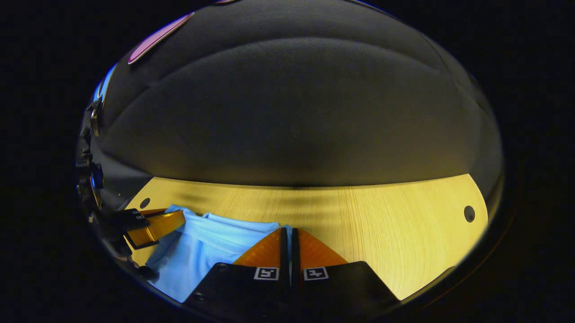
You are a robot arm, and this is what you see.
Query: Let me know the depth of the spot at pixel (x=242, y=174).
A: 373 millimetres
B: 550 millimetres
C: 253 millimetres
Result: C
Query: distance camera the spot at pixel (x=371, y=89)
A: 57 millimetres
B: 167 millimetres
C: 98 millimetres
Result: C
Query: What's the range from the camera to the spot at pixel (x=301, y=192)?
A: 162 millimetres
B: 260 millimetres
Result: B
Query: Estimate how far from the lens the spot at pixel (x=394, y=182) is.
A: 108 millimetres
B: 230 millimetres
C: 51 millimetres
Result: B
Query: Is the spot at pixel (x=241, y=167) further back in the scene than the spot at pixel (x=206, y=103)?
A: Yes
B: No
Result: A
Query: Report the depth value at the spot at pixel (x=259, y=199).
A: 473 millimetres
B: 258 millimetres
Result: B
